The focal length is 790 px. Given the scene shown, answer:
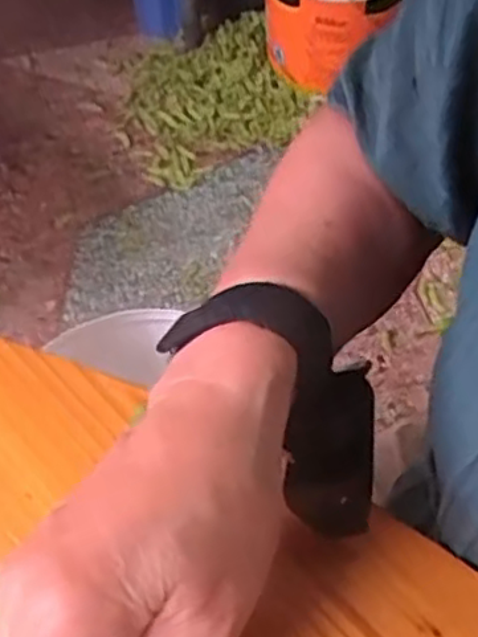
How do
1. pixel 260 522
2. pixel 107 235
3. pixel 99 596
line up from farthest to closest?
pixel 107 235 → pixel 260 522 → pixel 99 596

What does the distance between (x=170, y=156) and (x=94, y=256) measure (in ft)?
0.95

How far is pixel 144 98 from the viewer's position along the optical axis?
172.0 cm

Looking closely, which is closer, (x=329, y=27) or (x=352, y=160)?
(x=352, y=160)

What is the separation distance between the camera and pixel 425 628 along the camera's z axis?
29.3 centimetres

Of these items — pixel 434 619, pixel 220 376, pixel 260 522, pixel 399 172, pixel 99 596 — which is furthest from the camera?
pixel 399 172

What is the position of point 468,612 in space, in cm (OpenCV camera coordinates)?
(8.9, 11.4, 29.6)

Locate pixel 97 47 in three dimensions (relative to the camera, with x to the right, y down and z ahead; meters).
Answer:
(-0.315, -0.608, 1.881)

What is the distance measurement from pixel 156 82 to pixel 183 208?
0.39 m

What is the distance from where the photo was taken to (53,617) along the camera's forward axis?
20.6cm

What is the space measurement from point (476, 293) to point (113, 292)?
1.10m

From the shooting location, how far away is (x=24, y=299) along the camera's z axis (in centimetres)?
133.9

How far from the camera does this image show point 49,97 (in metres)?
1.74

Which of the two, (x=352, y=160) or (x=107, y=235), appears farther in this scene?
(x=107, y=235)

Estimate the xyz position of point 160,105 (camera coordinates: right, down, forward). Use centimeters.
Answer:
(-15.8, -43.7, 170.0)

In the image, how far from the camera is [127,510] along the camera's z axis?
22.2 centimetres

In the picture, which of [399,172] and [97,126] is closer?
[399,172]

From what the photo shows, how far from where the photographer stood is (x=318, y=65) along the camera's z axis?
1.66m

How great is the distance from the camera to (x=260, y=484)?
24.3cm

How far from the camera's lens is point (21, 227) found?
145.9cm

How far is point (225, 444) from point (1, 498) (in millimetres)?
135

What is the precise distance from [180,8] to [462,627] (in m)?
1.80

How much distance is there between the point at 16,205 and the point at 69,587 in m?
1.37
